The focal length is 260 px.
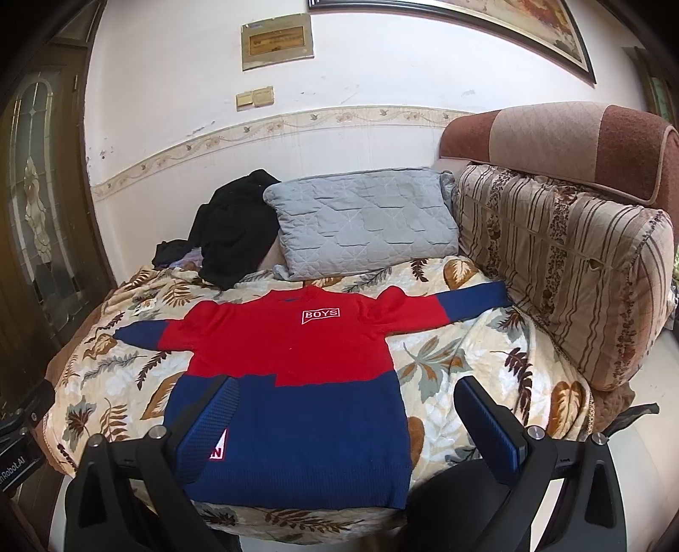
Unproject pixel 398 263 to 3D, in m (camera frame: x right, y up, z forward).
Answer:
(0.162, 0.107, 0.765)

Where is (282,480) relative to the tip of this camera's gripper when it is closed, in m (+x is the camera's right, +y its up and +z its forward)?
(-0.081, -0.199, 0.143)

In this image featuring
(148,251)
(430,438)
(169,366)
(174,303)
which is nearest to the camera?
(430,438)

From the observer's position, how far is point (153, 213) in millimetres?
1026

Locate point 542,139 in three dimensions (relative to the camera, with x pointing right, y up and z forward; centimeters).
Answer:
(46.8, 37.7, 39.4)

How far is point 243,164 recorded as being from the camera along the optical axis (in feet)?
3.231

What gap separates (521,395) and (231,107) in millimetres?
1375

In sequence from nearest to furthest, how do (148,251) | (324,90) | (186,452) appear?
(186,452), (324,90), (148,251)

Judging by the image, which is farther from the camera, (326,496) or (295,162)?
(295,162)

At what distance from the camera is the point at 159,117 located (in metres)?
0.793

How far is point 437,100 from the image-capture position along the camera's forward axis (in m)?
0.888

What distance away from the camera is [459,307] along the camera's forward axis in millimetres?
557

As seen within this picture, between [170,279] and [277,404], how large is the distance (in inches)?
28.24

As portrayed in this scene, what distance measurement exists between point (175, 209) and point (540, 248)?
56.62 inches

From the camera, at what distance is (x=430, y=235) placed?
76.7 cm

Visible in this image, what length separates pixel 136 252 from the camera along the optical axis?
1.110 metres

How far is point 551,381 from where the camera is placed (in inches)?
13.03

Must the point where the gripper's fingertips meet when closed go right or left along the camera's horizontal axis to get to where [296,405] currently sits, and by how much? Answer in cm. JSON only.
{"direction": "left", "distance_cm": 7.6}

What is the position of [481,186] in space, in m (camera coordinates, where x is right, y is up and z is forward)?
(0.400, 0.330, 0.634)

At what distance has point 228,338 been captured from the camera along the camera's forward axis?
0.535 m

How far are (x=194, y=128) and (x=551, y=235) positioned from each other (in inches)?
54.43

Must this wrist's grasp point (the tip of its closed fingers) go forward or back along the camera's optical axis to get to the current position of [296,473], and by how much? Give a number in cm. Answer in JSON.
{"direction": "forward", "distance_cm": 15.2}

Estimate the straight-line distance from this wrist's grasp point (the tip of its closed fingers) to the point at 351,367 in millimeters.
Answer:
323

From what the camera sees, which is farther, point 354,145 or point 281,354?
point 354,145

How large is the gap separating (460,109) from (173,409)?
1.486 metres

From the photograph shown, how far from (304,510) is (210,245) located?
2.765 ft

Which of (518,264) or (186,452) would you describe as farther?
(518,264)
